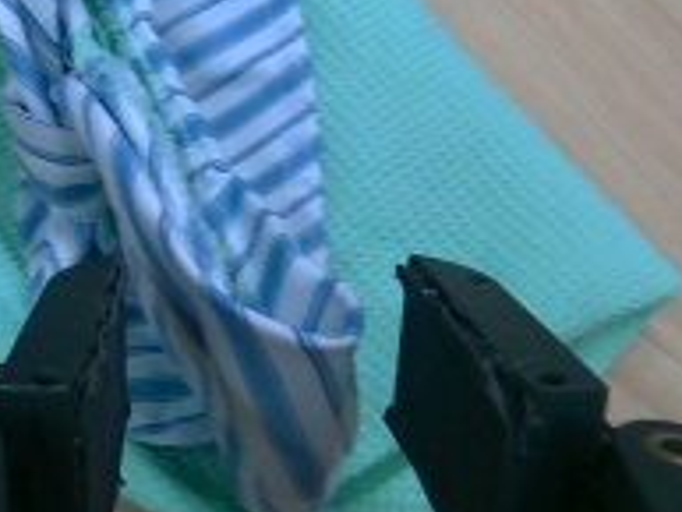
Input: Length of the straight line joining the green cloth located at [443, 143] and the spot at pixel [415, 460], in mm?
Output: About 80 mm.
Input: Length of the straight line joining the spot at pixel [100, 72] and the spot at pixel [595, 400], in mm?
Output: About 68 mm.
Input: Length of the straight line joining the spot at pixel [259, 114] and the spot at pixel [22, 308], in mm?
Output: About 60 mm.
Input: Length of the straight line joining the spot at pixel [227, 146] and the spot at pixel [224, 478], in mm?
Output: About 63 mm.
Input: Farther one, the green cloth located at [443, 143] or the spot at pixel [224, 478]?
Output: The green cloth located at [443, 143].
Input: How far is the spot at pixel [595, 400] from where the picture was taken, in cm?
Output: About 7.5 cm.
